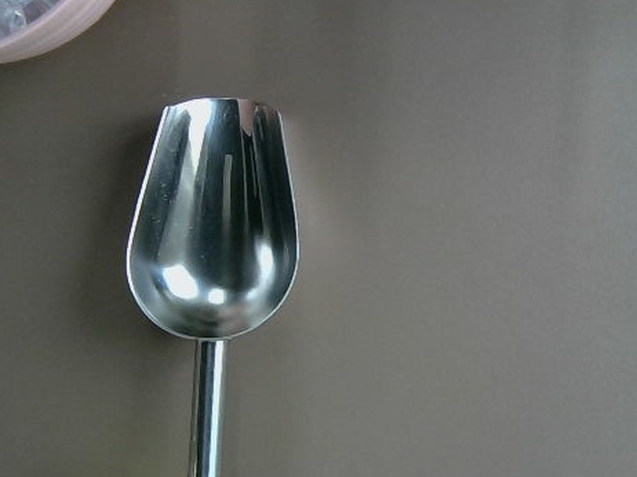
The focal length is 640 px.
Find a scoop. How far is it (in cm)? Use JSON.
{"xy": [214, 241], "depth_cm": 38.7}
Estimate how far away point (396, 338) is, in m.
0.403
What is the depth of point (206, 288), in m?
0.383
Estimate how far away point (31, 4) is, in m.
0.328
